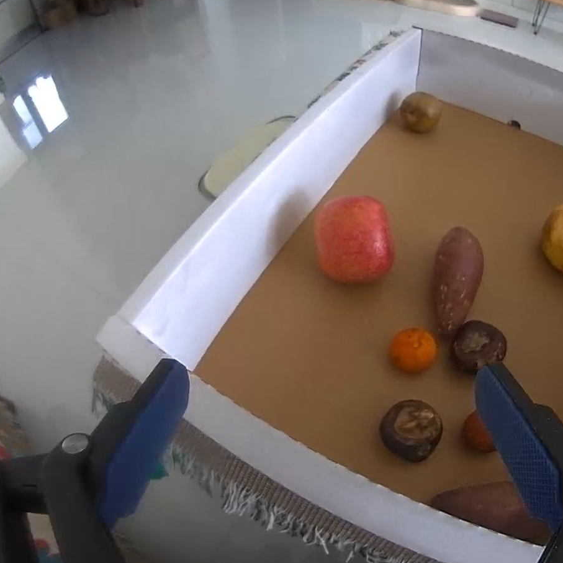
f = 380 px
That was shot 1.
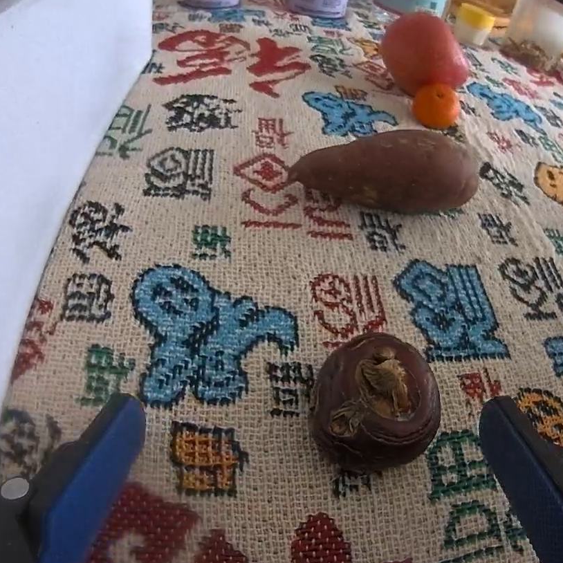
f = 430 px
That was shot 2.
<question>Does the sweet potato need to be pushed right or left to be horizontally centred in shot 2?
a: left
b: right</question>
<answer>a</answer>
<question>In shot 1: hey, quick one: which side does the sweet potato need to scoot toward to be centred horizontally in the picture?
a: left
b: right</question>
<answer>a</answer>
